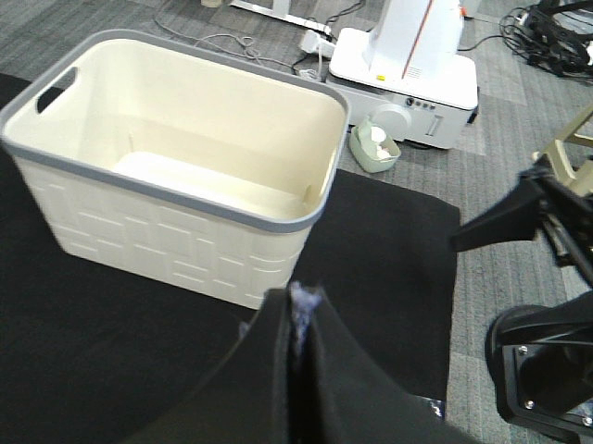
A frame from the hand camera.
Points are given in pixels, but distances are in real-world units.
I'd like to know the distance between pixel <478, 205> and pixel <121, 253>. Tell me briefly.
~1598 mm
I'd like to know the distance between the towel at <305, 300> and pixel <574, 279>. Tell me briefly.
~1870 mm
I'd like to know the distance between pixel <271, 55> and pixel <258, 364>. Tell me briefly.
~2376 mm
